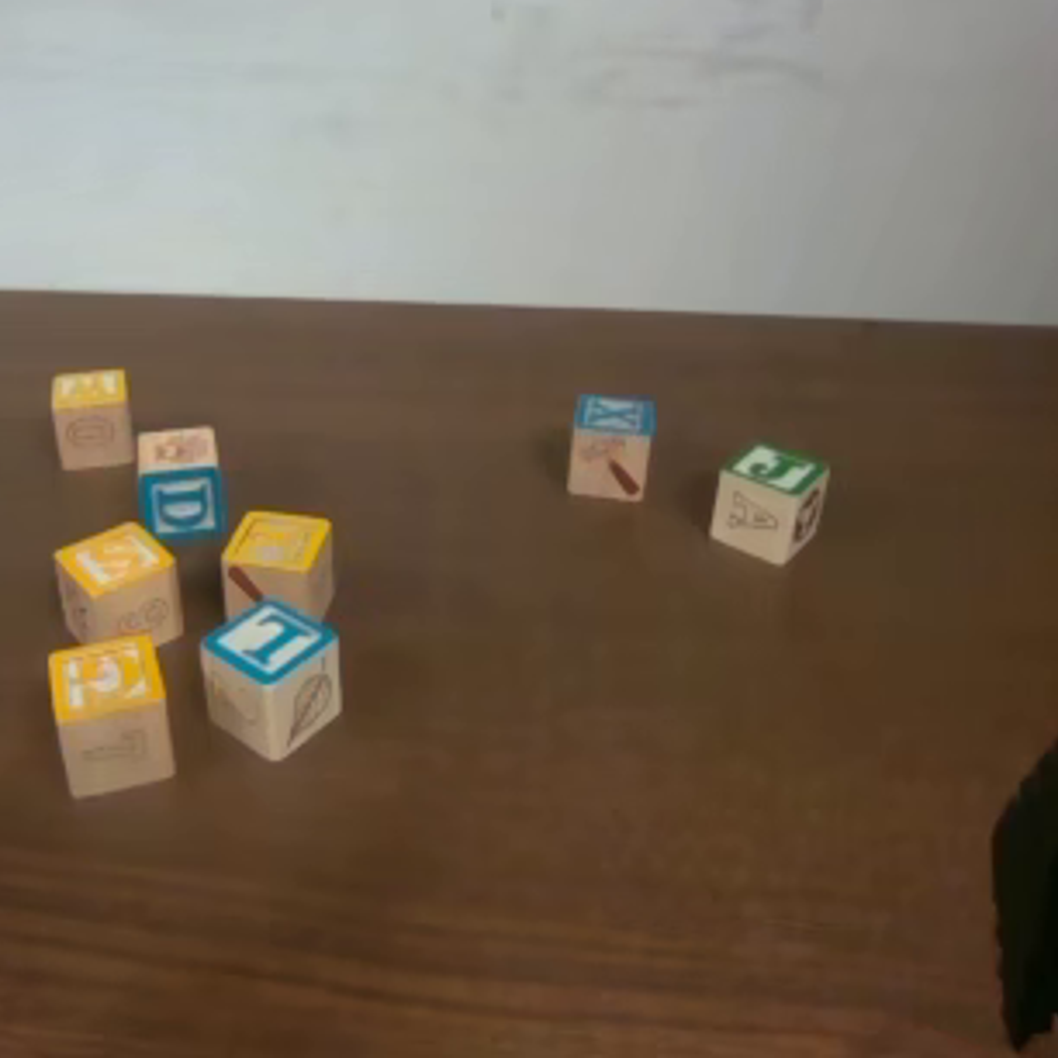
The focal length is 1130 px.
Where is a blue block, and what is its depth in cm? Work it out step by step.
Position in the image: (184, 492)
Endpoints: (139, 509), (222, 500)
Span in pixels = sqrt((222 - 139)**2 + (509 - 500)**2) = 83 px
Physical span ~ 3.1 cm
Distance = focal length * physical span / span in pixels = 1130 * 3.1 / 83 = 42.2 cm
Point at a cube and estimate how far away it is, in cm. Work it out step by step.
Position in the image: (108, 682)
Endpoints: (98, 646), (126, 785)
Span in pixels = sqrt((126 - 98)**2 + (785 - 646)**2) = 142 px
Physical span ~ 4.0 cm
Distance = focal length * physical span / span in pixels = 1130 * 4.0 / 142 = 31.8 cm
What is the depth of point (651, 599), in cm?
39.7
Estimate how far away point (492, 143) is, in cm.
58.2
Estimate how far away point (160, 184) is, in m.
0.613
